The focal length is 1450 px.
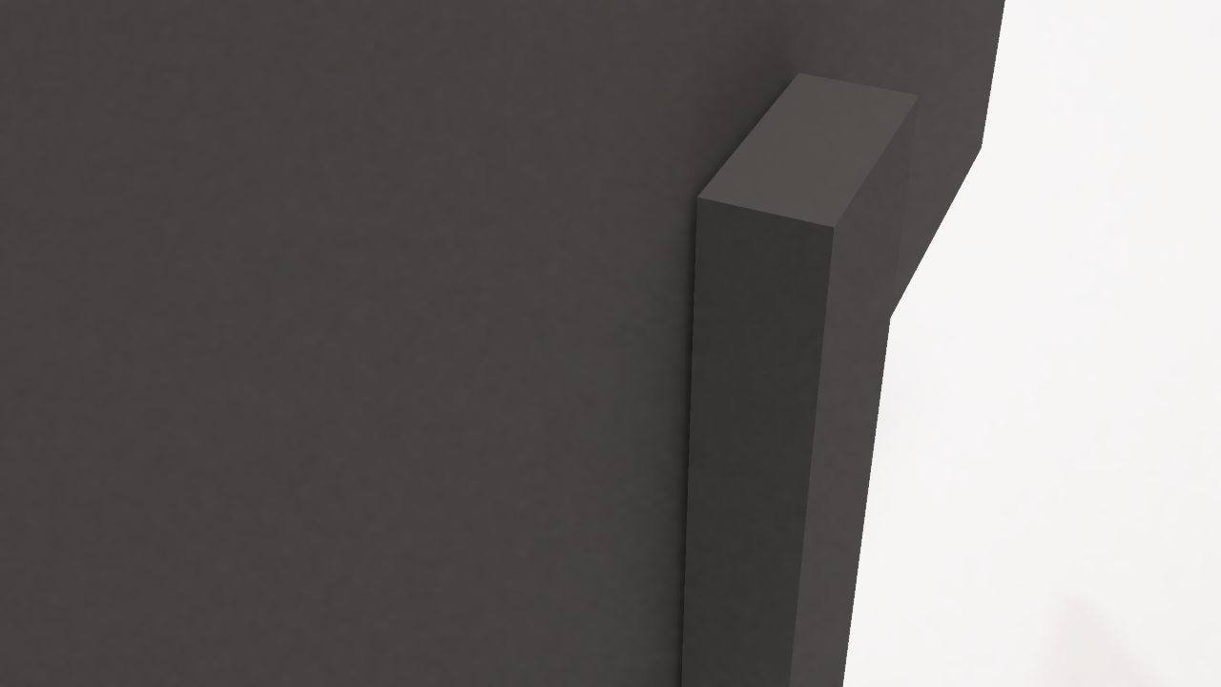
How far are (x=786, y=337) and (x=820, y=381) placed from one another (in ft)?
0.036

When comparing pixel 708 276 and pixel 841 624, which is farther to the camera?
pixel 841 624

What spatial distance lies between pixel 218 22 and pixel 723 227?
5.51 inches

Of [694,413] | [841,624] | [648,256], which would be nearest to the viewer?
[648,256]

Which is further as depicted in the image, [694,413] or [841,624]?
[841,624]

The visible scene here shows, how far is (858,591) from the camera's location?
563 mm

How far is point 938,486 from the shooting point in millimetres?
613

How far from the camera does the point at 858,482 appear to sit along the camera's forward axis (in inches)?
13.02

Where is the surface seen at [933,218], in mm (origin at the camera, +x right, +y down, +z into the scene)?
(111, -43, 500)

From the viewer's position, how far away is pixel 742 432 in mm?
280

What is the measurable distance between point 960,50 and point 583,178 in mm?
292

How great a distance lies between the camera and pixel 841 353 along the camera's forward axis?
0.278m

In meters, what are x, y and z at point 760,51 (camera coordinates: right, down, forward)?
(0.028, -0.055, 0.273)

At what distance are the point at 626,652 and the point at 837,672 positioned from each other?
10.3cm

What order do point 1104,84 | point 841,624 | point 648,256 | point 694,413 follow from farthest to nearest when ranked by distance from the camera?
point 1104,84, point 841,624, point 694,413, point 648,256

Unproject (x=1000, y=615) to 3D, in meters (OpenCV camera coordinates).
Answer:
(0.148, 0.104, 0.552)

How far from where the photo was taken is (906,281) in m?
0.482

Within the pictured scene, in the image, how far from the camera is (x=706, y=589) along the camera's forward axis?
1.011 ft

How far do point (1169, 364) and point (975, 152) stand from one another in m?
0.197

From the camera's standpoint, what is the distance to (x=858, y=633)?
546 millimetres

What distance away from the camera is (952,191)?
52.4 cm

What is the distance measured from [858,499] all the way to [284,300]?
0.706ft

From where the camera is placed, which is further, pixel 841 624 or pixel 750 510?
pixel 841 624
